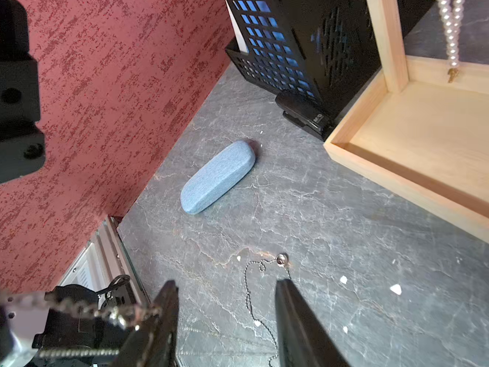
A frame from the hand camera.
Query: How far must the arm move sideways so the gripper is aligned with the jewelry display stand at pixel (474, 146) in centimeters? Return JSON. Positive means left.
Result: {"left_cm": -26.1}
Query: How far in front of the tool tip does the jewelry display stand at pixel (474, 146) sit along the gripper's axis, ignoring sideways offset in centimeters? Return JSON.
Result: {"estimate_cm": 17.6}
